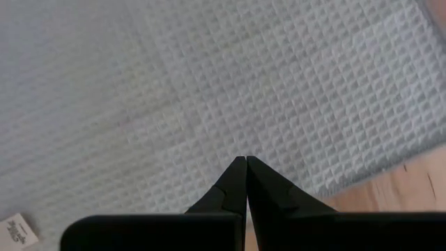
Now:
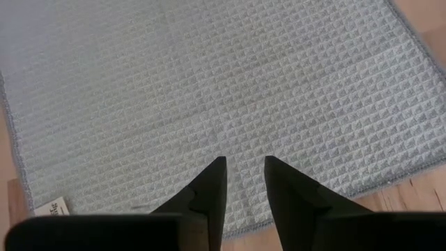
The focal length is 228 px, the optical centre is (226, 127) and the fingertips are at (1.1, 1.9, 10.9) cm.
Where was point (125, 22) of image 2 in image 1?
out of view
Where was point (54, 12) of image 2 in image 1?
out of view
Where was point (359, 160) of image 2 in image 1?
[353, 147]
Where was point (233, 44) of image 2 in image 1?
[206, 15]
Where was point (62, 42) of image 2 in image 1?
out of view
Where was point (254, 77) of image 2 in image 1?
[233, 57]
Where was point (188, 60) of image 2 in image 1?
[151, 37]
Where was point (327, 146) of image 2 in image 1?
[319, 134]
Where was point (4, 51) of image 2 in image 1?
out of view
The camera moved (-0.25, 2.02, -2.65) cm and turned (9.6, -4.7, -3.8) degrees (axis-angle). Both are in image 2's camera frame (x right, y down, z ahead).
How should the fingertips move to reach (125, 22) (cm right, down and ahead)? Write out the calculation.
In image 1: out of view, so can't triangulate
Depth by eye ≈ 20.9 cm
Right of the camera ≈ -9.4 cm
Down from the camera ≈ -9.7 cm
Offset = (right, down, depth) − fingertips = (-9.4, -9.7, 20.9) − (1.1, 1.9, 10.9) = (-10.5, -11.6, 10.0) cm
Between the fingers? no
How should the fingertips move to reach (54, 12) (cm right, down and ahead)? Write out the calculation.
In image 1: out of view, so can't triangulate
Depth by eye ≈ 22.1 cm
Right of the camera ≈ -17.0 cm
Down from the camera ≈ -11.2 cm
Offset = (right, down, depth) − fingertips = (-17.0, -11.2, 22.1) − (1.1, 1.9, 10.9) = (-18.1, -13.1, 11.2) cm
Between the fingers? no
